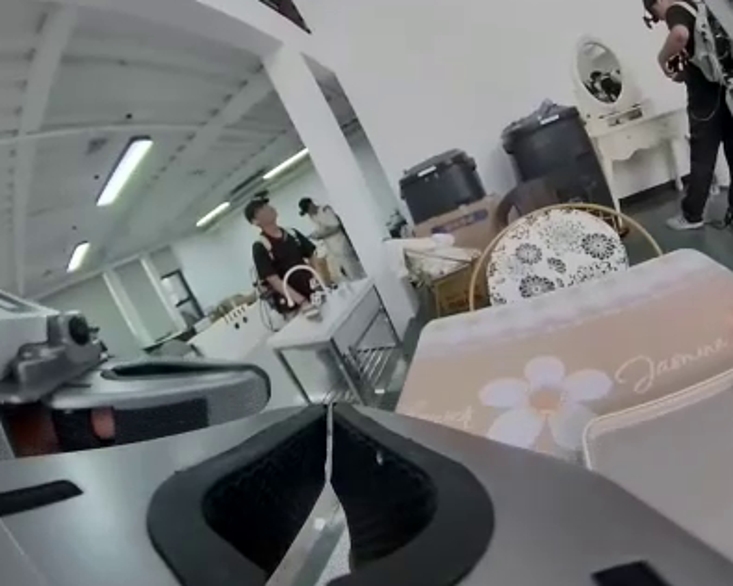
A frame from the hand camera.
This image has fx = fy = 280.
Input: Could you check if point (x=457, y=112) is closer to the camera than 1 meter? Return a boolean.
Output: false
Input: dist point (x=349, y=151) to point (x=453, y=258)? [metres] No need to be exact.
Output: 1.2 meters
Input: Can you tell if point (x=537, y=93) is closer to the camera than point (x=218, y=36)? Return a boolean.
Output: false
